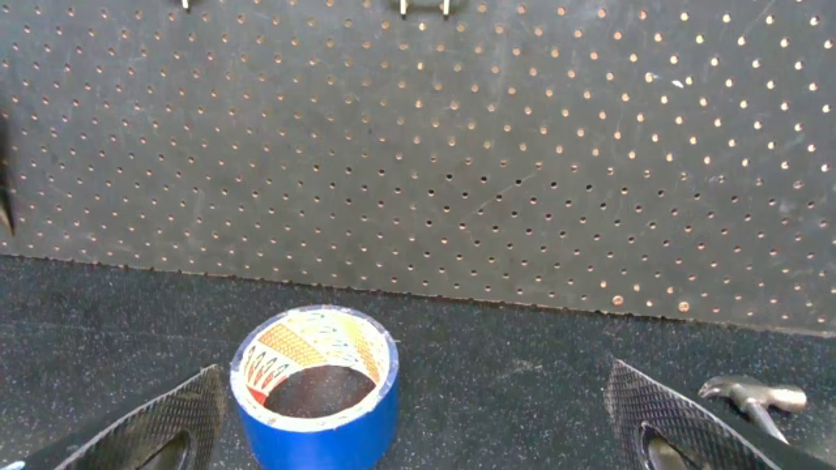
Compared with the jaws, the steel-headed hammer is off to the right.
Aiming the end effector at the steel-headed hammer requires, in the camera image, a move down.
